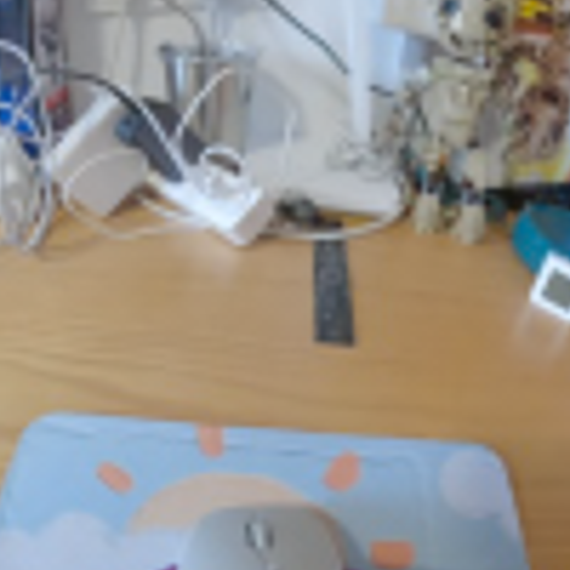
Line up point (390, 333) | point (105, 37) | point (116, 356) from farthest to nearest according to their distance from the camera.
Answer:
point (105, 37)
point (390, 333)
point (116, 356)

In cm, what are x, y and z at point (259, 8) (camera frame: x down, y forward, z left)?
(-27.6, 43.5, 2.0)

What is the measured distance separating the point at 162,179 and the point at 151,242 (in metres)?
0.06

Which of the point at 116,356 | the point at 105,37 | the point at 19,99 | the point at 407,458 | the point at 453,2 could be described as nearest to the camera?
the point at 407,458

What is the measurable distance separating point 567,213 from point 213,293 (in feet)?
1.15

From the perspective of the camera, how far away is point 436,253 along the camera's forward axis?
16.07 inches

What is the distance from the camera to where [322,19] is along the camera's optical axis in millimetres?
443

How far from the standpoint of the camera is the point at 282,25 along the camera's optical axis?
1.464ft

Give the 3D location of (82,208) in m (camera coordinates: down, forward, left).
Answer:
(-0.075, 0.422, 0.179)

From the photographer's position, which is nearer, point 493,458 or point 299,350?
point 493,458

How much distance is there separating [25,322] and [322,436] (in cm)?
20.8

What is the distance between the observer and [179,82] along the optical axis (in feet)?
1.33

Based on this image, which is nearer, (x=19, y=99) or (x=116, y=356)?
(x=116, y=356)

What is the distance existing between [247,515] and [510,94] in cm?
43.8

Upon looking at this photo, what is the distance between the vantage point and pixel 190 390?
0.881ft

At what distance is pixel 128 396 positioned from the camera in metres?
0.26

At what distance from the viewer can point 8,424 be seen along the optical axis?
237mm

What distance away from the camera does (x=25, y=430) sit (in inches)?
9.25

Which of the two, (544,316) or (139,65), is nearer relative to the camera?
(544,316)

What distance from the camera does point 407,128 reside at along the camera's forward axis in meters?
0.43

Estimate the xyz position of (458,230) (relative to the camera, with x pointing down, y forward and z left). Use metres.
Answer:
(-0.053, 0.428, -0.155)

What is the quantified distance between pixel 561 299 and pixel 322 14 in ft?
1.11

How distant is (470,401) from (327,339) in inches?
3.81
